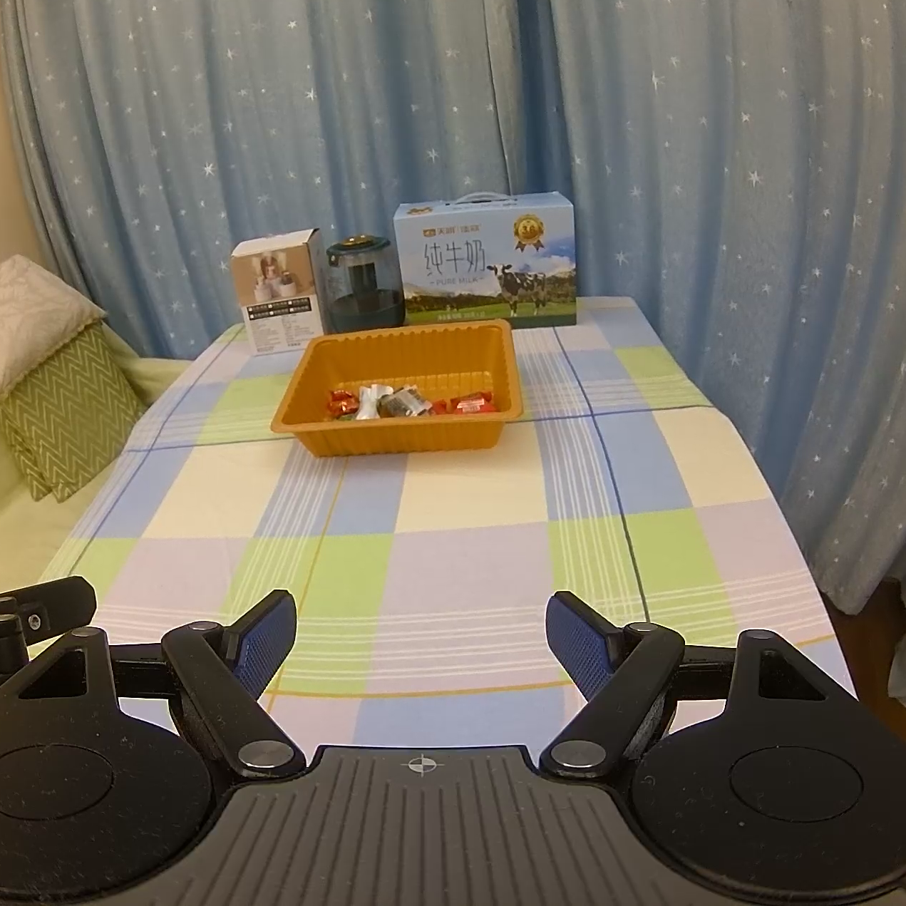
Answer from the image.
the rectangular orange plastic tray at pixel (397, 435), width Roughly 27.7 centimetres.
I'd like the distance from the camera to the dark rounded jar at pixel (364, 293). About 83.5 centimetres.
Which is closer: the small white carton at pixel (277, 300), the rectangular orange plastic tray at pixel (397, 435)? That would be the rectangular orange plastic tray.
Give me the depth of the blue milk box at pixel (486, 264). I'd estimate 77.9 centimetres.
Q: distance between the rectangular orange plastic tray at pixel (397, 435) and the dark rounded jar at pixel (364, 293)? Just about 36.3 centimetres.
